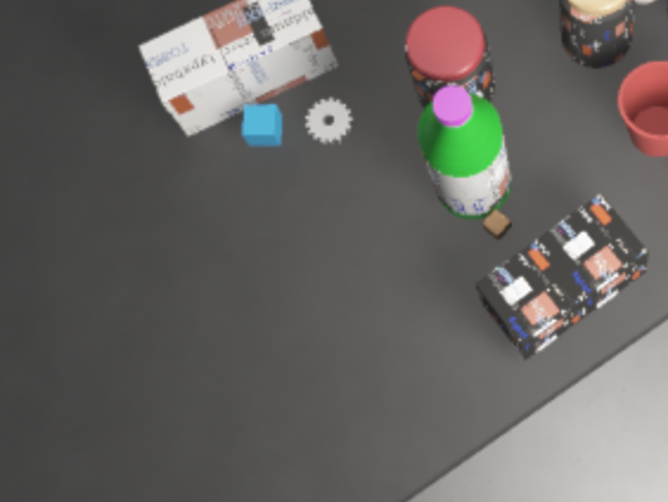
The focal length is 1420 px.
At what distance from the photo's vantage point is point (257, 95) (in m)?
1.338

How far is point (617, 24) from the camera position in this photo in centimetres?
121.5

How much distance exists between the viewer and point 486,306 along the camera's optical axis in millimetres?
1240

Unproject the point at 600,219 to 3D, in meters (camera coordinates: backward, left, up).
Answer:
(-1.195, -0.226, 0.027)

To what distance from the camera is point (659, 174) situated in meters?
1.269

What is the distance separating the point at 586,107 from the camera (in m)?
1.297

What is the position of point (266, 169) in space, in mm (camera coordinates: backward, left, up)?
(-1336, 64, 77)

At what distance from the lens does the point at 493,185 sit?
1.220 meters

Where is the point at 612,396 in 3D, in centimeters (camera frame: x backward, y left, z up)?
(-203.6, -39.9, -20.8)

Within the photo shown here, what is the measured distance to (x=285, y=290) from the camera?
1.302 meters

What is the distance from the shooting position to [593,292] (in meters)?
1.181

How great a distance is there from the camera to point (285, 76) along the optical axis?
1.326 metres
